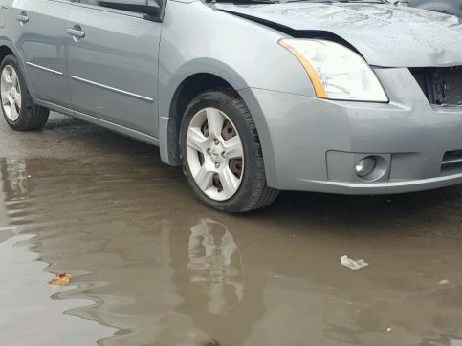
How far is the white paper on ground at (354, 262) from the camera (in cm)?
296.1
